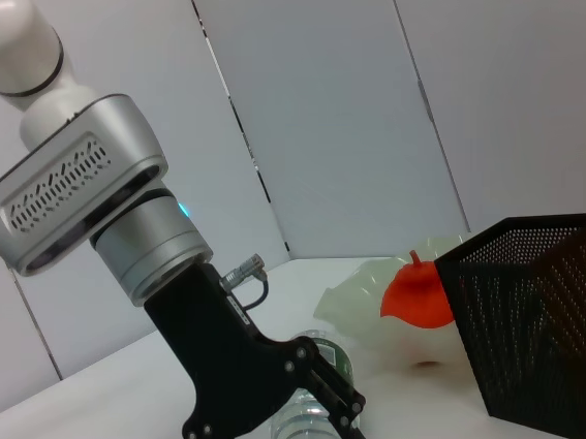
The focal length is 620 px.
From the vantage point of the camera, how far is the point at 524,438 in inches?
14.48

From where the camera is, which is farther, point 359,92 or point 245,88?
point 245,88

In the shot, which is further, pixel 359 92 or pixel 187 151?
pixel 187 151

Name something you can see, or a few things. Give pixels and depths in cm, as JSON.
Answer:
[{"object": "bottle", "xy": [311, 432], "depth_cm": 42.2}]

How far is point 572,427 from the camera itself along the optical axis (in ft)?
1.158

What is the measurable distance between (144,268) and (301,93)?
0.590 m

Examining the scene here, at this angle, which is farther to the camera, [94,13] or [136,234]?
[94,13]

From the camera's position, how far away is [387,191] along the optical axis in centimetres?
81.8

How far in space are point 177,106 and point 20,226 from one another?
2.255 feet

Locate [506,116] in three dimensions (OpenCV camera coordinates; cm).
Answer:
(21.5, -10.4, 63.4)

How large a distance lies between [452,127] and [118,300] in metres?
0.536

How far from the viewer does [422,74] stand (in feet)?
2.288

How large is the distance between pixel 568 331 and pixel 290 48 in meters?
0.609

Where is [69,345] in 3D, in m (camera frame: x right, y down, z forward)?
(-0.315, 0.178, 0.888)

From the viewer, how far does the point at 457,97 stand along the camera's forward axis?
2.206 ft

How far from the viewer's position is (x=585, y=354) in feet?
1.140

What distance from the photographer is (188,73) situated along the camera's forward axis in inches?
39.02

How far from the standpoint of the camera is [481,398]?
0.428 meters
